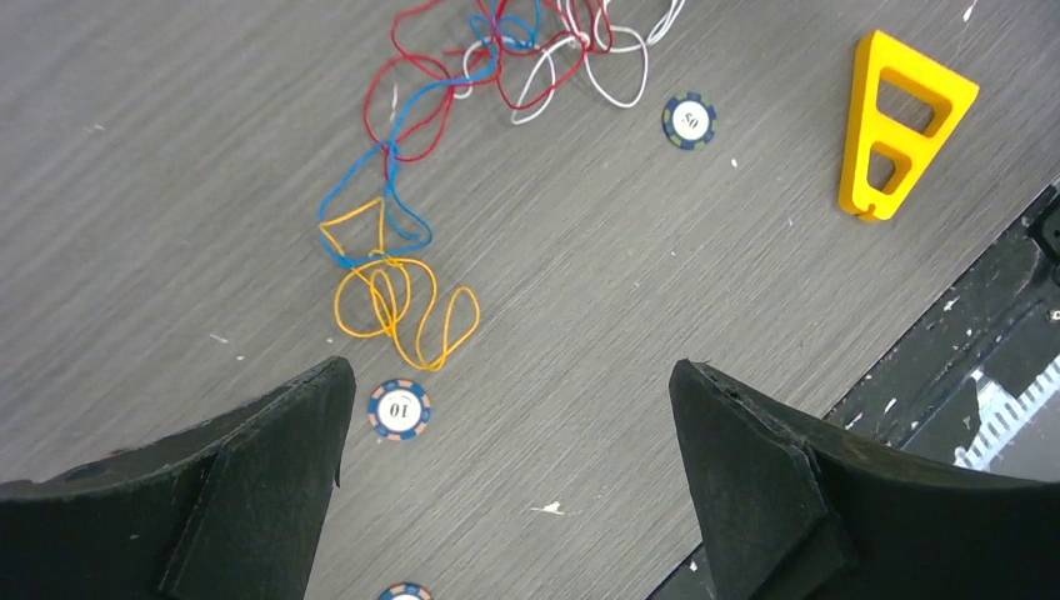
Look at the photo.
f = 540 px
Question: Two claims: the yellow plastic triangle is to the left of the small round chip at (x=399, y=405), or the yellow plastic triangle is to the right of the small round chip at (x=399, y=405), from the camera's view. Which direction appears in the true claim: left or right? Answer in JSON.
Answer: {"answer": "right"}

Question: If the photo is rotated 90 degrees clockwise, which ends up farther left: the small round chip at (x=399, y=405) or the yellow plastic triangle? Answer in JSON.
Answer: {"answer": "the small round chip"}

Question: If a printed copy of the photo were rotated by 180 degrees twice, where would the yellow plastic triangle be, left or right? Answer in JSON.
Answer: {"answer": "right"}

Question: In a coordinate system for this image where y increases upward, would the small round chip at (x=399, y=405) get a lower y value than the yellow plastic triangle? Answer in JSON.
Answer: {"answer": "yes"}

